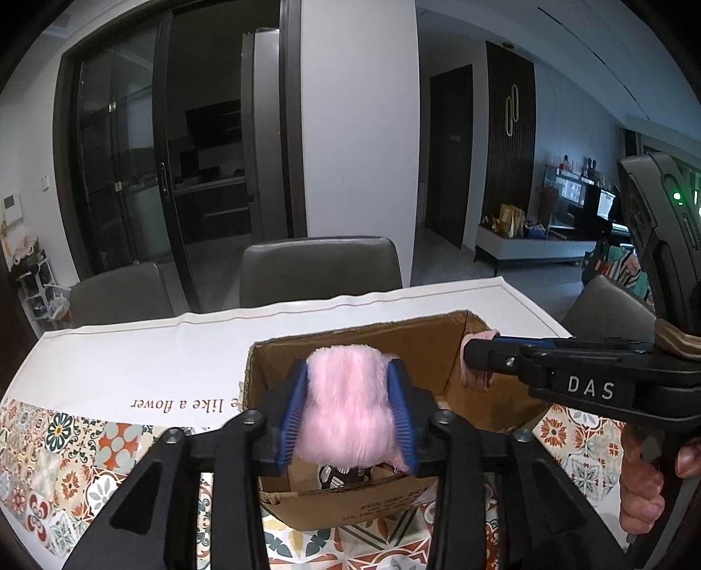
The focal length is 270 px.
- How far off is the point at (518, 199) from whoever took this picture in m? Leave out the unit.
= 2.25
- the depth at the point at (389, 296) in m? Leave out the unit.
= 0.59
- Camera-to-point at (468, 159) range in m? Leave out the unit.
= 2.32
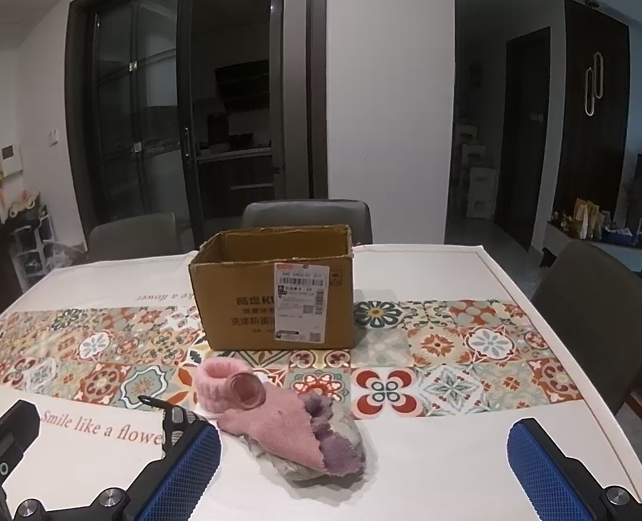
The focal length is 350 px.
- How far off is the point at (172, 393) from whoever took this picture in m? Leave out the unit.
= 0.44
- the depth at the point at (529, 153) in m? Leave out the unit.
= 2.71
- Camera-to-point at (570, 516) range in m? Leave out the unit.
= 0.05
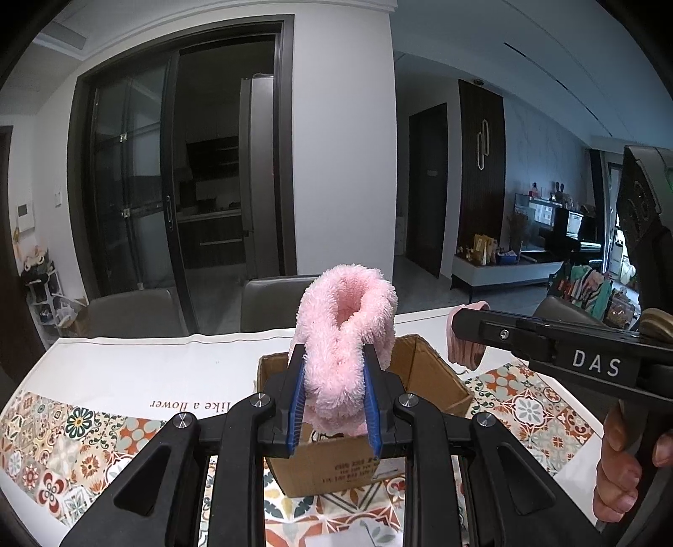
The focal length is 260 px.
- How far off is the point at (309, 226) from whoever took this picture in m? Leave out the unit.
= 1.39
- the depth at the point at (194, 147) in m? Leave out the unit.
= 2.75
- Camera-to-point at (425, 387) range in m? Leave out the unit.
= 0.35
